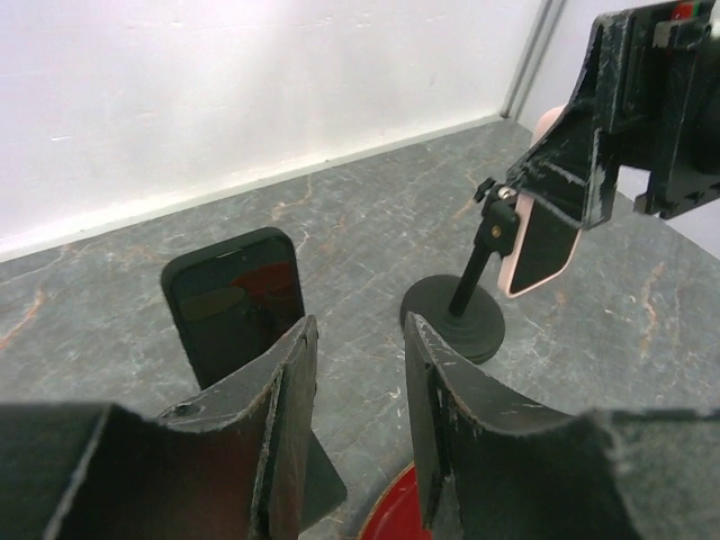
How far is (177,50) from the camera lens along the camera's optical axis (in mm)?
453

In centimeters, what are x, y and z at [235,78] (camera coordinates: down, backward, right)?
(-22.4, -50.8, -15.2)

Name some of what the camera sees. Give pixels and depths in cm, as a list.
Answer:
- phone [542,241]: 32.4 cm
- black upright slab stand [234,297]: 25.1 cm

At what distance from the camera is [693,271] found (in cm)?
58.2

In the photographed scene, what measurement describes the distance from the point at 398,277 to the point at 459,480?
0.444 m

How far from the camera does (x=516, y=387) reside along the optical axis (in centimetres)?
43.2

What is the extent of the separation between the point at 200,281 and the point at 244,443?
185 mm

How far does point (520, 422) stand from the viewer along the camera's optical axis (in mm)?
66

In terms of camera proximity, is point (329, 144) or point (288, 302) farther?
point (329, 144)

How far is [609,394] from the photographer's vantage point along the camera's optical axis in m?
0.440

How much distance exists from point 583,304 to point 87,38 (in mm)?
585

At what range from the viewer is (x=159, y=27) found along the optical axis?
431 mm

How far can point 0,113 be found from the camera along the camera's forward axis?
0.403 metres

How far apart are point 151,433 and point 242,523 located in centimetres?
3.9

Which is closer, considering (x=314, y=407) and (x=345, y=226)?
(x=314, y=407)

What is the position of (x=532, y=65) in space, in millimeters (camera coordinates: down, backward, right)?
(-362, -771, 293)

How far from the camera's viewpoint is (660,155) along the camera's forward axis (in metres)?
0.205

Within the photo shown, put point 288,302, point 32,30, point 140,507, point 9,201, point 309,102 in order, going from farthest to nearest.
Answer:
point 309,102 > point 9,201 > point 32,30 > point 288,302 > point 140,507
